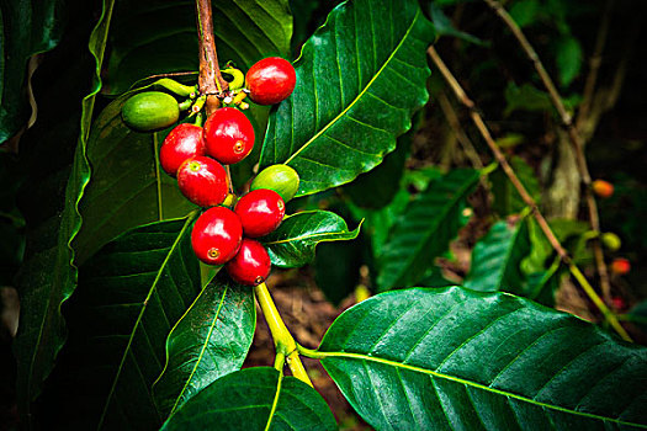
What is the true 3D distance from the red coffee cherry at pixel (217, 235) to the cluster of coffee cherries at pixel (211, 174)?
About 1.8 cm
What is the true 3D distance from the green coffee cherry at pixel (150, 111) to the spot at (64, 136)?
About 4.0 cm
What is the true 3D distance from the spot at (128, 0) to the spot at (351, 38)?
About 7.6 cm
camera-to-spot at (64, 136) minus camera-to-red coffee cherry at pixel (217, 235)?
About 3.3 cm
Range to the green coffee cherry at pixel (150, 111)?
About 18.2 cm
Depth estimate for the cluster of coffee cherries, please.
About 17.7 cm
